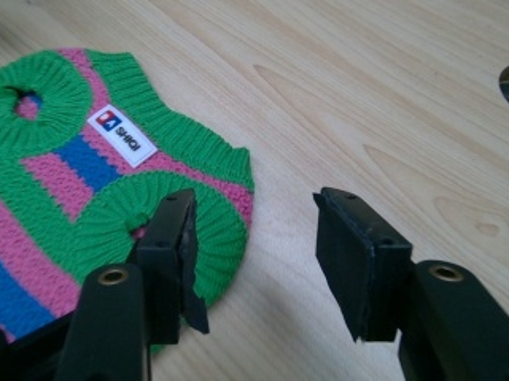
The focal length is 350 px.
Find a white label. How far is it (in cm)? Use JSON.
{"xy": [108, 121], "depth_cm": 16.6}
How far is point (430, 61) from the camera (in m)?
0.198
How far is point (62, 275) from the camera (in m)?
0.132
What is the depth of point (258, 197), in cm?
15.7
